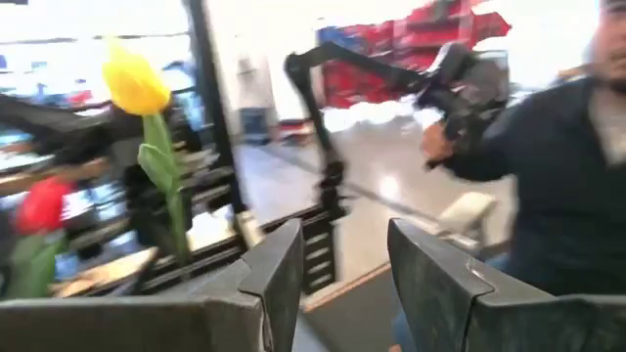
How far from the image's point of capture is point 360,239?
2130 millimetres

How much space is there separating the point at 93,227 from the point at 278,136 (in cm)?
413.8

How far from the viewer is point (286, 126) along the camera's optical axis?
437.7 centimetres

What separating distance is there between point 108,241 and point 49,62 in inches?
127.64

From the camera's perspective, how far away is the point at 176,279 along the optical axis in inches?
24.64

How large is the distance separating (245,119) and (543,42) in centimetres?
334.3

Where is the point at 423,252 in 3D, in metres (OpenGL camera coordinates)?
(0.026, -0.018, -0.078)

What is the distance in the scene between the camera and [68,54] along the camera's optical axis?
8.735ft

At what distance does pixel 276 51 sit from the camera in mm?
4083

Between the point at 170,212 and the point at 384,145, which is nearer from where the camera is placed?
the point at 170,212

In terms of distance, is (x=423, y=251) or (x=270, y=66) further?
(x=270, y=66)

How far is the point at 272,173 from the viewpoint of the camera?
11.273 ft

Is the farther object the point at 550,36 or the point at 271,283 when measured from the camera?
the point at 550,36

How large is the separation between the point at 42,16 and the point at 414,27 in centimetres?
372.2

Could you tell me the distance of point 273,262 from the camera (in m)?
0.073

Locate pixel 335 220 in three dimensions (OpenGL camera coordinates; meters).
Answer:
(0.050, -0.104, -0.800)

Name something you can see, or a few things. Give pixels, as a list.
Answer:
- person (558,196)
- yellow tulip (137,83)

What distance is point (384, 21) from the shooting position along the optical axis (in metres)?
4.096
